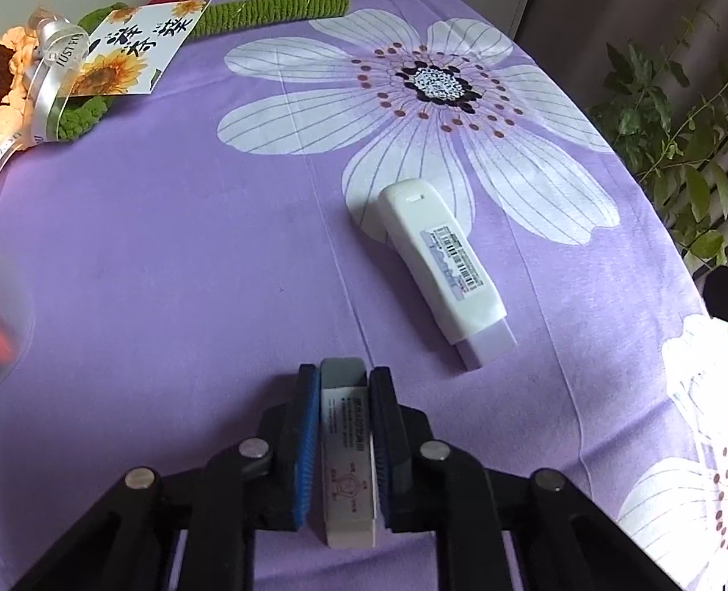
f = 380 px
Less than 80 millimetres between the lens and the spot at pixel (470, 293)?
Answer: No
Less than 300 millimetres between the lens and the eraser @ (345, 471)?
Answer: Yes
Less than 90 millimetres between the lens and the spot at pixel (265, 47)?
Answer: No
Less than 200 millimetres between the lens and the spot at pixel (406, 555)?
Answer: Yes
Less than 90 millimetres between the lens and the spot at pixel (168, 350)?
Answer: No
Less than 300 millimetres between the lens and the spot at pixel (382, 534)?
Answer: Yes
